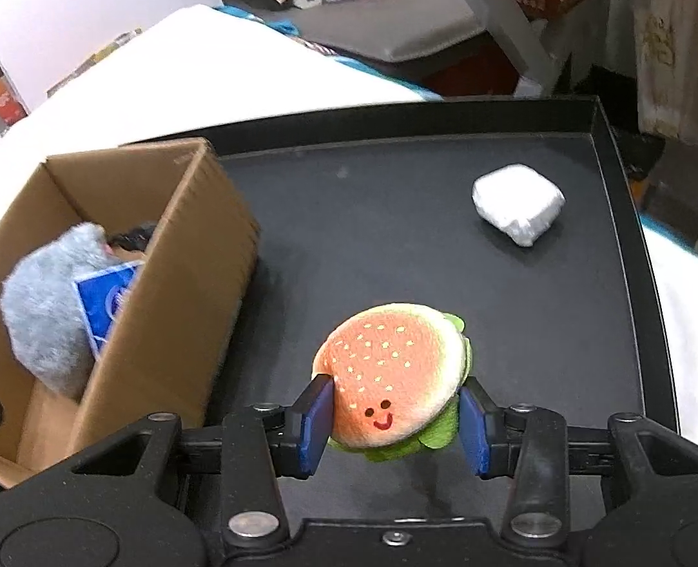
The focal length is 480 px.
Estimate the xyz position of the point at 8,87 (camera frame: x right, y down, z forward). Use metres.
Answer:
(-1.525, -0.832, 1.584)

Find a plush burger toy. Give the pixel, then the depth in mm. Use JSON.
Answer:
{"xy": [393, 361], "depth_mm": 131}

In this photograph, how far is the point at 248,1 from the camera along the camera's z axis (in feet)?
2.179

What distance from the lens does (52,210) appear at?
0.975ft

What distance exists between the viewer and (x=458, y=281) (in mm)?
274

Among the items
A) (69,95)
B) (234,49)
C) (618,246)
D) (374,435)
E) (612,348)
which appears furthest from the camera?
(69,95)

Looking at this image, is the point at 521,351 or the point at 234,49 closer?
the point at 521,351

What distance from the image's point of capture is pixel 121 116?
510 mm

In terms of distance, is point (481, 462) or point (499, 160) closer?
point (481, 462)

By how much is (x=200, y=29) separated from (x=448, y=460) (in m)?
0.648

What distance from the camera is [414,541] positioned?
0.181ft

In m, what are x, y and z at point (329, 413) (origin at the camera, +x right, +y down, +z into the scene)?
(-0.006, 0.034, 0.123)

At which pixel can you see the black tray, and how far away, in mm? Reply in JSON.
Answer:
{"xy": [635, 258], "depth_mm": 234}

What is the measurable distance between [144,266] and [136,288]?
0.038ft

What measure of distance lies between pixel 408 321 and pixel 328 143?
26.0cm

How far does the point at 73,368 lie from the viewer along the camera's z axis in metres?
0.235

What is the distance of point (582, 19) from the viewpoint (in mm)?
576

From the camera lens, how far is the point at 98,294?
23.2 cm

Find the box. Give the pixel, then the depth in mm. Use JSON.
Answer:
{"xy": [177, 322], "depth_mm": 219}

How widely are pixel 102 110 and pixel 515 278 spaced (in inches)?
21.60
